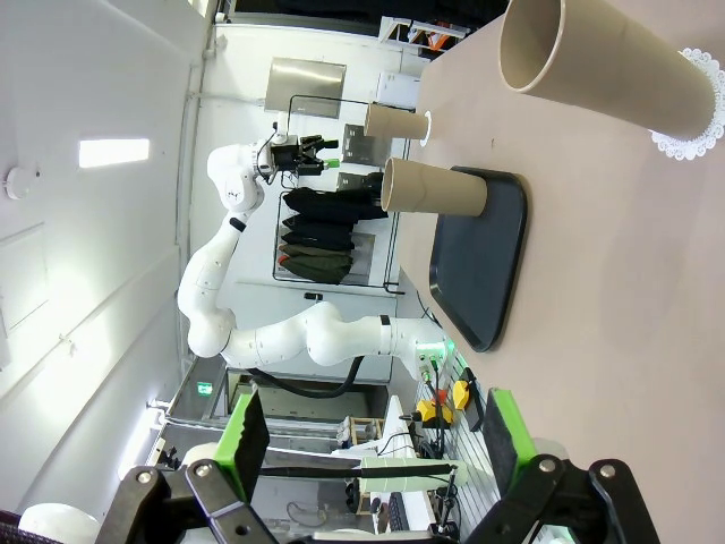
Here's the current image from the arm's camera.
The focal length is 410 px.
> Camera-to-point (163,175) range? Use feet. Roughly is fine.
11 feet or so.
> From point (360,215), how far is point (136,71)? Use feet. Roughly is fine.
I get 8 feet.
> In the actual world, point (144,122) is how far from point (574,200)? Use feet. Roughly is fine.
Roughly 11 feet.
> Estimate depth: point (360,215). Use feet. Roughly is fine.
Roughly 14 feet.
